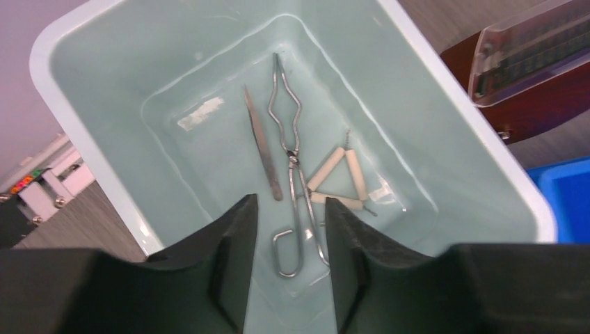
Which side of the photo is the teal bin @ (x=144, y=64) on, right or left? Left.
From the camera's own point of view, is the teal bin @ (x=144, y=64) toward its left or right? Left.
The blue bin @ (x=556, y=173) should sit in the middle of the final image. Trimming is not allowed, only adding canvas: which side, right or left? Right.
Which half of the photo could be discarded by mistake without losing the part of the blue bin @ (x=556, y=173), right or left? Left.
